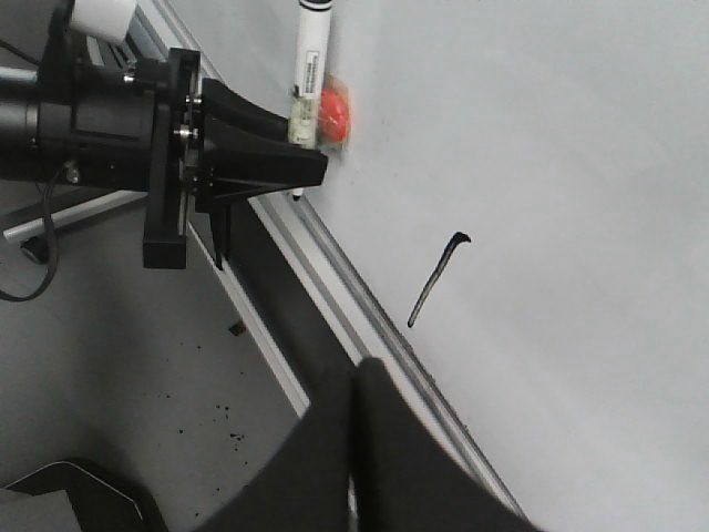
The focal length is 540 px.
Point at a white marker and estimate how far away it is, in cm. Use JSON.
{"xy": [308, 83], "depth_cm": 27.4}
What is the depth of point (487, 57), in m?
0.196
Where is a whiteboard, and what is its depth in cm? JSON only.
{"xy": [537, 128], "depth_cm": 18.9}
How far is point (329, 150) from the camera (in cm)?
32.9
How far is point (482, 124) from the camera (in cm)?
21.1
